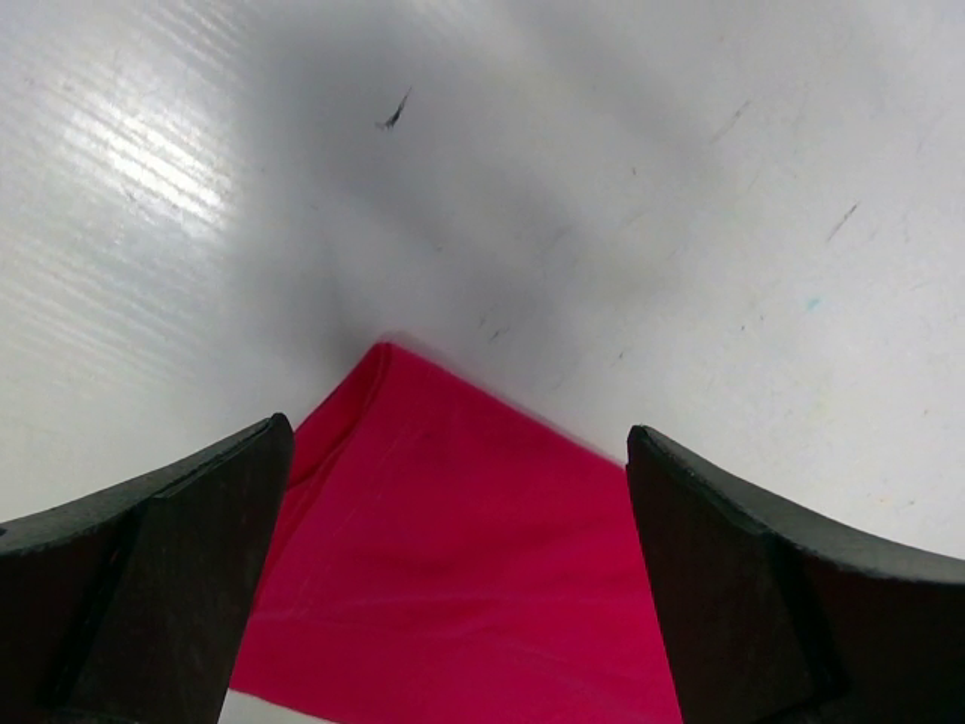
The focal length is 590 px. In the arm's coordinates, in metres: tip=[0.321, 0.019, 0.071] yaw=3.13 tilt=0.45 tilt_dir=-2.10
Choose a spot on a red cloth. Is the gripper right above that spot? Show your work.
Red cloth: at (454, 579)
Where the gripper would land: (421, 332)
Error right in the picture ~ 0.009 m
Error up in the picture ~ -0.121 m
Picture right, in the arm's axes = (cos(yaw), sin(yaw)) = (cos(3.13), sin(3.13)) = (-1.000, 0.012)
Picture up, in the arm's axes = (-sin(yaw), cos(yaw)) = (-0.012, -1.000)
Move = error right * picture right + error up * picture up = 0.009 * (-1.000, 0.012) + (-0.121) * (-0.012, -1.000) = (-0.008, 0.121) m
Goal = tip + move = (0.321, 0.019) + (-0.008, 0.121) = (0.313, 0.140) m
Length of the move = sqrt((-0.008)**2 + 0.121**2) = 0.121 m
Lined up (within 0.02 m)? 0.121 >= 0.02, so no
